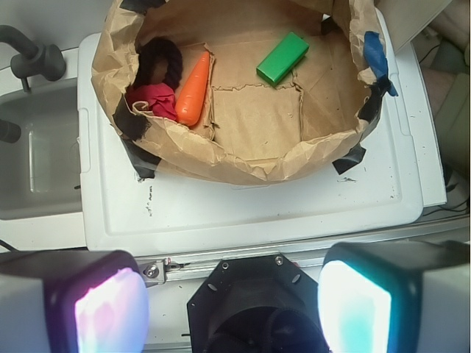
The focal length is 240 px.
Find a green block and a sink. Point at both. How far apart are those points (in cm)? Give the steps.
Green block: pixel (283, 58), depth ~ 27.7 cm
Sink: pixel (37, 162), depth ~ 34.0 cm
Gap in the image plane ~ 36.3 cm
Depth gap = 34.0 - 27.7 = 6.3 cm
Total distance = sqrt(gap in the image plane**2 + depth gap**2) = sqrt(36.3**2 + 6.3**2) = 36.8 cm
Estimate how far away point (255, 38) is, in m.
0.301
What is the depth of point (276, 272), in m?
0.256
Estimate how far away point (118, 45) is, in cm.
20.0
